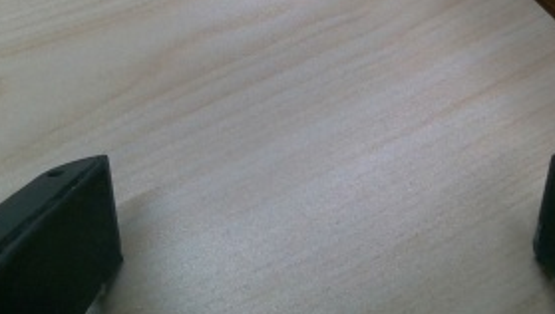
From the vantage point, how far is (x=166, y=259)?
0.10 metres

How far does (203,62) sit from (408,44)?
5.9cm

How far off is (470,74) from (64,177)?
10.4 cm

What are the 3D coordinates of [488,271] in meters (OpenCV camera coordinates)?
(0.048, 0.026, 0.098)

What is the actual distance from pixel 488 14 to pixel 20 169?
0.14m

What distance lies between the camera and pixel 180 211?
105mm

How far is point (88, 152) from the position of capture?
0.366 feet

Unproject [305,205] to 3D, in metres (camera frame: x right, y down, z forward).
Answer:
(0.007, 0.012, 0.105)

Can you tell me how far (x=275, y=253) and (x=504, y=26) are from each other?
0.10m

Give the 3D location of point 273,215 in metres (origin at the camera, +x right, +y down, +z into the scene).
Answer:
(-0.001, 0.014, 0.104)

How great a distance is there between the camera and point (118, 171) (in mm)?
110

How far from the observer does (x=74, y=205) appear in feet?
0.23

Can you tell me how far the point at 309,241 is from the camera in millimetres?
101

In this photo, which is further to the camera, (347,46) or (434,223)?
(347,46)

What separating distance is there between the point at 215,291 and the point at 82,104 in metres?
0.06

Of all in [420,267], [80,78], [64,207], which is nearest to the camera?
[64,207]

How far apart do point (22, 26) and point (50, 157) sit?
47mm

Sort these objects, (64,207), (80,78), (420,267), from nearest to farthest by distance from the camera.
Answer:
(64,207), (420,267), (80,78)

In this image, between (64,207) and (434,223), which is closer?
(64,207)

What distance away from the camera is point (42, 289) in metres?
0.06

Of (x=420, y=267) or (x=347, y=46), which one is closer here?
(x=420, y=267)

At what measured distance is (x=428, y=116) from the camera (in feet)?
0.37

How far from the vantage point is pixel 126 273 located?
10.0cm
